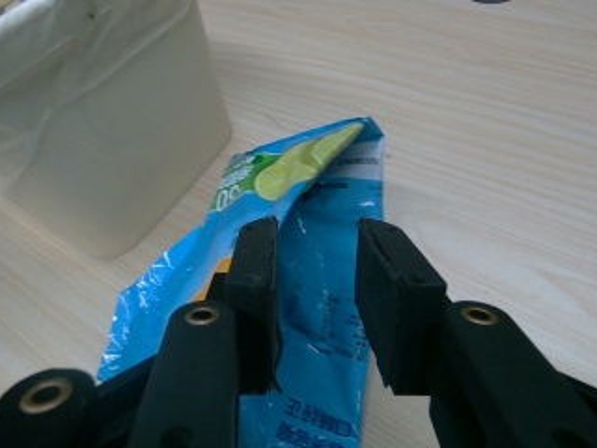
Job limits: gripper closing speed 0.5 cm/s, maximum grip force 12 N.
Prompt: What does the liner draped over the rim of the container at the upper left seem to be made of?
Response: It seems to be made of thin, translucent plastic.

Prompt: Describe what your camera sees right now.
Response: A black two-fingered gripper is held over a crumpled blue plastic packet on a pale wood-grain surface, next to a whitish container with a plastic liner.

Prompt: Estimate depth: the spot at pixel <508, 114>.
Response: 28.3 centimeters

Prompt: How far into the scene is the spot at pixel <245, 243>, counting from the camera?
Response: 9.1 centimeters

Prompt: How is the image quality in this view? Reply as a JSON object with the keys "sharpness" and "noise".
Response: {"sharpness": "somewhat soft", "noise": "slightly grainy"}

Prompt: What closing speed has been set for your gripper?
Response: 0.5 cm/s

Prompt: how far away is the tub at pixel <112, 159> from the spot at pixel <245, 243>
Response: 15.6 centimeters

Prompt: Tell me the distance between the camera and the tub at pixel <112, 159>.
Response: 21.4 centimeters

